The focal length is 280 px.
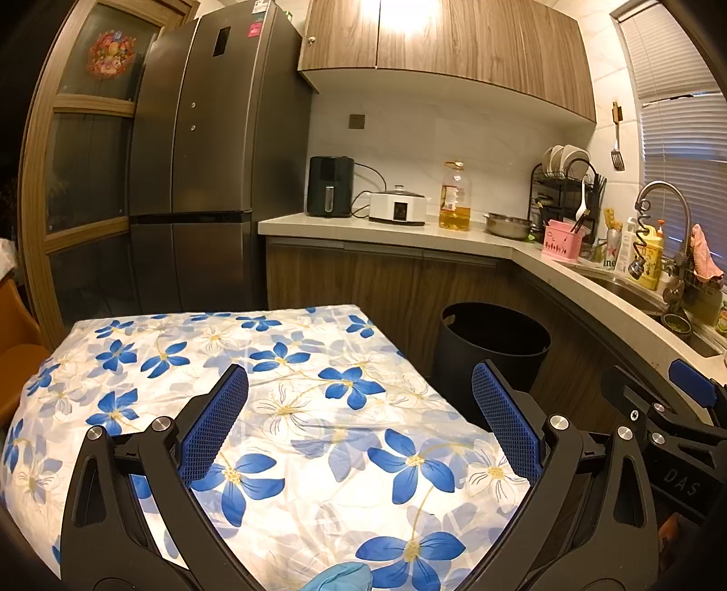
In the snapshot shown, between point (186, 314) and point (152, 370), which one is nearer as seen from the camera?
point (152, 370)

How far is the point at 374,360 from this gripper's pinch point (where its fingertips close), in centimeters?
36.1

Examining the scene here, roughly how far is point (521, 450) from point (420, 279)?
38.15 inches

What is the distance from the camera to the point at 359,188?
4.736ft

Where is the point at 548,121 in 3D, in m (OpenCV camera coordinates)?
(1.080, -0.966, 1.095)

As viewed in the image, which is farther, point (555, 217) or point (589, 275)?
point (555, 217)

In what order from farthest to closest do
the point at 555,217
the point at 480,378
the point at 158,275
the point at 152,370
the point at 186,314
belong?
the point at 555,217, the point at 158,275, the point at 186,314, the point at 152,370, the point at 480,378

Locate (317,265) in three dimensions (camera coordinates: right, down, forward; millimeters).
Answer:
(-164, -91, 1047)

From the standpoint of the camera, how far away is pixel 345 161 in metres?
1.24

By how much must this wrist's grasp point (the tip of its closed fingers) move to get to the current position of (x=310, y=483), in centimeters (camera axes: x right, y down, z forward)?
(-5.2, 16.8, 10.4)

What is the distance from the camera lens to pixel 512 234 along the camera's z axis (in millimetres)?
1196

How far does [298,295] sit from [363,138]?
93.0 cm

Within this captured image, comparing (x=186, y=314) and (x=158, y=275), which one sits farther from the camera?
(x=158, y=275)

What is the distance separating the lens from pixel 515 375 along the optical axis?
37.2cm

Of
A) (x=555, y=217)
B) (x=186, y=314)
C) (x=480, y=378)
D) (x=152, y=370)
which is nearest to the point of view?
(x=480, y=378)

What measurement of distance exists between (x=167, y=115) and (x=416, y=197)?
116.2 cm

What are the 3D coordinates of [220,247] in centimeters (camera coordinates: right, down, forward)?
(-52.1, -15.5, 92.9)

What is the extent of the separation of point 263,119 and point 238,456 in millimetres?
1058

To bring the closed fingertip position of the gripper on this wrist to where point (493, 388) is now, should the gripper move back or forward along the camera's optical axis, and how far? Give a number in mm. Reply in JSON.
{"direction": "back", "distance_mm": 38}

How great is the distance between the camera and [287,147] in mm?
1148

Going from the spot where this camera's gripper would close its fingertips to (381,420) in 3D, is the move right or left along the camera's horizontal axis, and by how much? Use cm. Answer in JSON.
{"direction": "right", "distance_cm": 2.8}

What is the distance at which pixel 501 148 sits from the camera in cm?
127.7

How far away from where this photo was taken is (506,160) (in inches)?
50.98

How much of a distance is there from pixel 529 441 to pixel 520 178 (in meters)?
1.67

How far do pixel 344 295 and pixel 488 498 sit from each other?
2.967 feet

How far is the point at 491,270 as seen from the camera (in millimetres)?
970

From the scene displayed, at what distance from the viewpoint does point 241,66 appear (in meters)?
0.69
